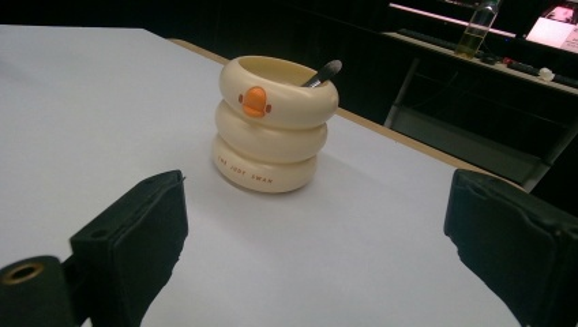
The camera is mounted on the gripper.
**If you read the photo like a line of Hebrew text, does the bottle at <476, 26> come before or after the middle?
A. before B. after**
A.

**To slide the bottle at <476, 26> away from the centre of the photo, which side of it should I push, right or left?
A. left B. right**
A.

